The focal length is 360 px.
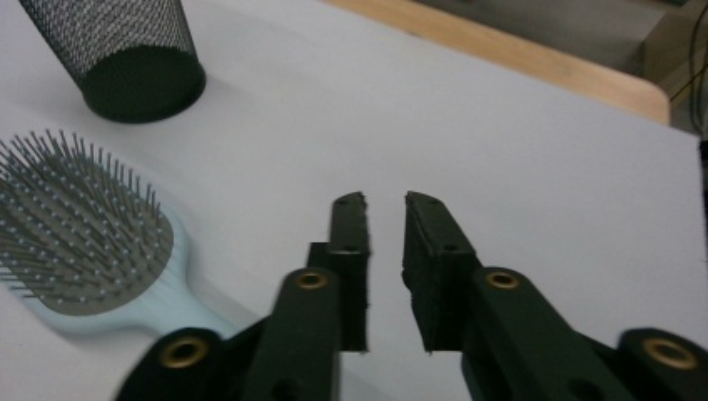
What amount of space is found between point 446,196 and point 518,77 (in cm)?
15.2

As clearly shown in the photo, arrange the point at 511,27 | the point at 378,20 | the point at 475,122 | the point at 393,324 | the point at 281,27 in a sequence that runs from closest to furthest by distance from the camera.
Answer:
the point at 393,324 → the point at 475,122 → the point at 281,27 → the point at 378,20 → the point at 511,27

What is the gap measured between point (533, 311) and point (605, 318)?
17.6 centimetres

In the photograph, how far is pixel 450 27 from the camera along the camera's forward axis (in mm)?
378

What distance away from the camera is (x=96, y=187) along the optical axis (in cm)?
19.6

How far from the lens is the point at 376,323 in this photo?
183 mm

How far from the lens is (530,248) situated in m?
0.21

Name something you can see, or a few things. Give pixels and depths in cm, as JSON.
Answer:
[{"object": "brush", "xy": [84, 243], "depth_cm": 18.0}]

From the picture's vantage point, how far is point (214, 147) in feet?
0.78

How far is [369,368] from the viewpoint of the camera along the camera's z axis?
17.1 centimetres

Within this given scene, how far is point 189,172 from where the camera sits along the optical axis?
0.738ft

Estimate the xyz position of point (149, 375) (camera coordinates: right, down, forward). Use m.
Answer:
(-0.029, 0.025, 0.052)

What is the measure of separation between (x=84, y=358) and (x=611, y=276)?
277 mm

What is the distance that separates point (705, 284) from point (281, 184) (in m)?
0.26

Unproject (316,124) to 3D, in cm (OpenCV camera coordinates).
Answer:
(-2.6, -5.4, 25.8)

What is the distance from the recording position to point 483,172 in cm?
24.5

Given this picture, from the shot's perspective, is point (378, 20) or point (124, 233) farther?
point (378, 20)

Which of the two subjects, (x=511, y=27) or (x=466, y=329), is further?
(x=511, y=27)
